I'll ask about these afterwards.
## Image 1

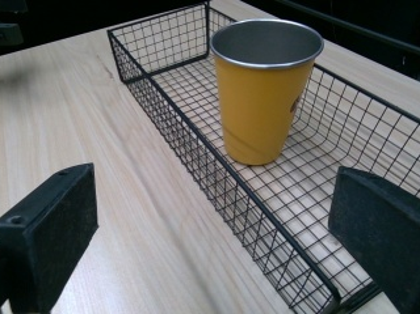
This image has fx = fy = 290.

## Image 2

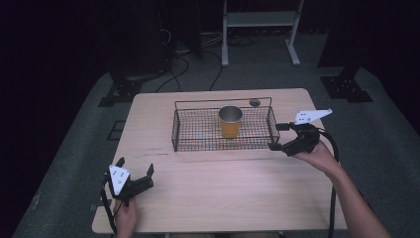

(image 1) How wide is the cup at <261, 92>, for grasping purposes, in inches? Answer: Probably around 2.6 in.
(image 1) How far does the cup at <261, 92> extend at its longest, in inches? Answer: Looks like 4.8 in.
